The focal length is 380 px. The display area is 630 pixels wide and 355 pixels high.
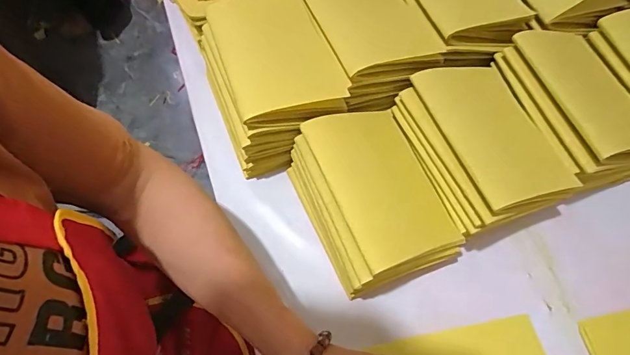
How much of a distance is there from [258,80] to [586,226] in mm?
450

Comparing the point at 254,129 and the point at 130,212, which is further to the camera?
the point at 254,129

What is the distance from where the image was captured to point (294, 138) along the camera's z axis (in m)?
0.400

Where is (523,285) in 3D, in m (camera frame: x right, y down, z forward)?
(0.226, 0.117, 0.416)

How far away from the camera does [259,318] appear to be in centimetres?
27.3

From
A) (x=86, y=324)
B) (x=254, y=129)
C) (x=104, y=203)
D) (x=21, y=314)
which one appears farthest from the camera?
(x=254, y=129)

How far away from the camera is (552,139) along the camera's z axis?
0.397 meters

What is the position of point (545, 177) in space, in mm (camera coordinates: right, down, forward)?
(238, 0, 397)

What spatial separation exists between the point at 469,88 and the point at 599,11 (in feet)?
0.624

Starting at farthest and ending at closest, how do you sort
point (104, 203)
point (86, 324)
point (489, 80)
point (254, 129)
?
point (489, 80) > point (254, 129) > point (104, 203) > point (86, 324)

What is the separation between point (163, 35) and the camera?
1769 mm

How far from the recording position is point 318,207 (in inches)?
15.30

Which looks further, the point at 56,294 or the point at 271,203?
the point at 271,203

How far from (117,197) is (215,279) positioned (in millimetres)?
94

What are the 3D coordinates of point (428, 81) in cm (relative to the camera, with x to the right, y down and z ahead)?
(12.1, -10.2, 41.0)

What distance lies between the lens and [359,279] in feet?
1.108

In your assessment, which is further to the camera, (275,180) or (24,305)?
(275,180)

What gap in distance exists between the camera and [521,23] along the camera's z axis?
0.428m

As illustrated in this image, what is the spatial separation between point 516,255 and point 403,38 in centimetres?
29.4

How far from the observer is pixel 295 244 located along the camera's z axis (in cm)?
42.6

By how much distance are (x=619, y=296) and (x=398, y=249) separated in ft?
0.889

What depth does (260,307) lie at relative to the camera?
27.6cm

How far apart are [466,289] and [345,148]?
20.4 cm
